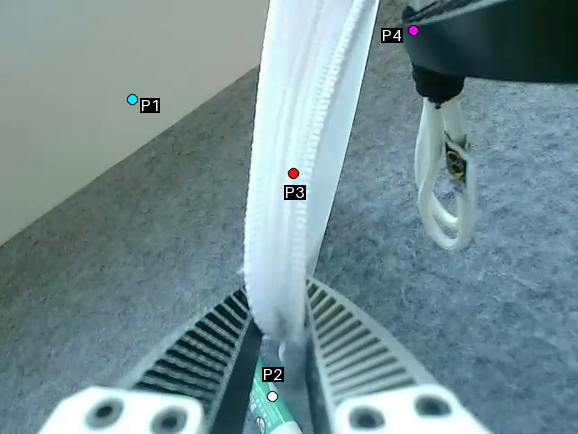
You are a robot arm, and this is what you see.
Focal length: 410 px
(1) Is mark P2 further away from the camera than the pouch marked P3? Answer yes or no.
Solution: yes
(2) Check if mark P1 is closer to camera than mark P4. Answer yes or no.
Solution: no
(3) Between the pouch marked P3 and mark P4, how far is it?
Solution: about 2.0 inches
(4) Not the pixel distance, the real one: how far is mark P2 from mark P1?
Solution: about 14.6 inches
